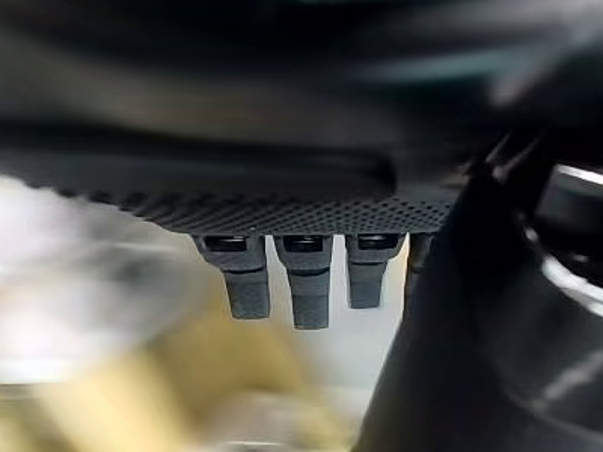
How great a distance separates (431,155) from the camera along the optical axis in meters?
0.06

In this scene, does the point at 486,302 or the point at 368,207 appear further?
the point at 368,207

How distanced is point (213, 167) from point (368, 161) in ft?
0.07

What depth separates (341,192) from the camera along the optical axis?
6.8 cm

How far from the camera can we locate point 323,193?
0.07 metres

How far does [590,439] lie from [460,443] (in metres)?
0.02

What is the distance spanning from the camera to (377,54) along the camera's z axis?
0.05 metres

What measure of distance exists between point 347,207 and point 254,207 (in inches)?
0.65

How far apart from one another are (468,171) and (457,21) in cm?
2.3

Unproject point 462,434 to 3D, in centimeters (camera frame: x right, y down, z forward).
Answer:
(2.1, 2.8, 5.6)

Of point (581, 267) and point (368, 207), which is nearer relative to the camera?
point (581, 267)

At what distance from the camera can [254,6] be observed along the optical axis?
0.05 metres

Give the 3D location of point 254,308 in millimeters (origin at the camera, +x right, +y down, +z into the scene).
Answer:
(-17, 31, 171)

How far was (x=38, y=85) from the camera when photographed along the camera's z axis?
0.182 ft

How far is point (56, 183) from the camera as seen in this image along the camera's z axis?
68mm

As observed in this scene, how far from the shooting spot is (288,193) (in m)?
0.07

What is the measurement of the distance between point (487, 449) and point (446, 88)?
4.5cm

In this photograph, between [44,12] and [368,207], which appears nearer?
[44,12]

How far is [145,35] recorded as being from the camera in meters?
0.05

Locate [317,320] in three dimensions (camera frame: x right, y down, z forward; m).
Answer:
(0.007, 0.040, 0.189)
